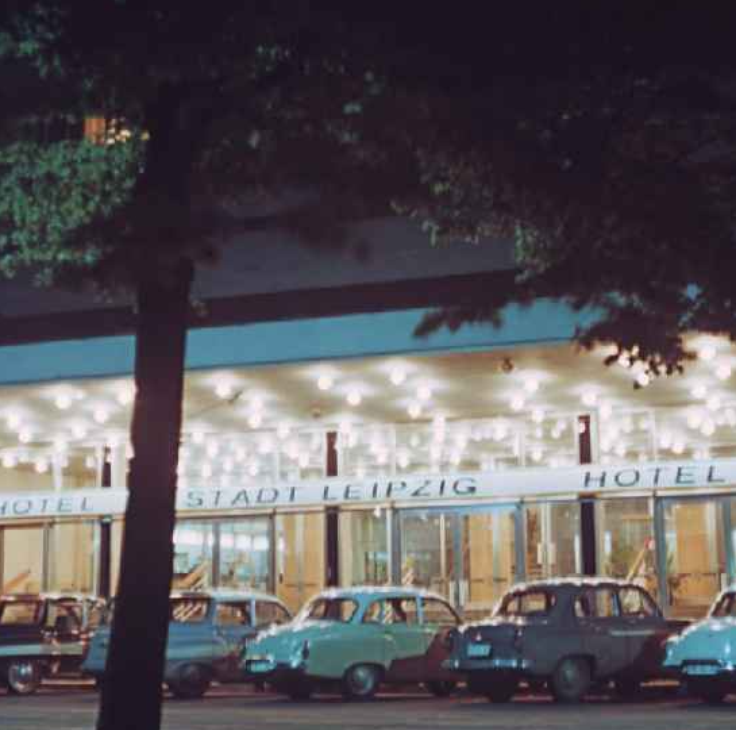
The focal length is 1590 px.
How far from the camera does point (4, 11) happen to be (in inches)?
394

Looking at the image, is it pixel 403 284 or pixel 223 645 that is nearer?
pixel 223 645

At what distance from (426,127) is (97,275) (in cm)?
237

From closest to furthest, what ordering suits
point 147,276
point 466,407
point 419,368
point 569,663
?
point 147,276 → point 569,663 → point 419,368 → point 466,407

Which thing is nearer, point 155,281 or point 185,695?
point 155,281

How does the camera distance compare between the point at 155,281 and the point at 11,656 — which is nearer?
the point at 155,281

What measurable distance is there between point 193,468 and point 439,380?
986 cm

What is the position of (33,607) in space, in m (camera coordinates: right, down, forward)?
(-5.49, 3.97, 26.34)

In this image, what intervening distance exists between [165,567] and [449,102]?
11.8 feet

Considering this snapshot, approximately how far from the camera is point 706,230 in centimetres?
1120

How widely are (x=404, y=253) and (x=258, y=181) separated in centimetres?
1978

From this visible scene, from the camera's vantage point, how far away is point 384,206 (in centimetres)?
1147

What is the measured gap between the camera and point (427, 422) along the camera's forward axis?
33741 mm

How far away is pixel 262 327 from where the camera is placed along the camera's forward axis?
26749 millimetres

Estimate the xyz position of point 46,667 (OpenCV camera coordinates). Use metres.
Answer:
(-5.23, 4.91, 26.20)

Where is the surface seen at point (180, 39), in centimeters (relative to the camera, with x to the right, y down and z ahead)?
(-118, -205, 999)

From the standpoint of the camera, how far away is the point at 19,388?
1152 inches

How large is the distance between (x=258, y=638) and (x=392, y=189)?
13.4 metres

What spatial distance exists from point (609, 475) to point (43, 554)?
1406 centimetres

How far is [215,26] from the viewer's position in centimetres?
1005

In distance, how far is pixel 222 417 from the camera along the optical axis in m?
32.6

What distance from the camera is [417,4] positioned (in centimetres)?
1028

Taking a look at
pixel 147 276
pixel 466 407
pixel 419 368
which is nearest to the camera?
pixel 147 276
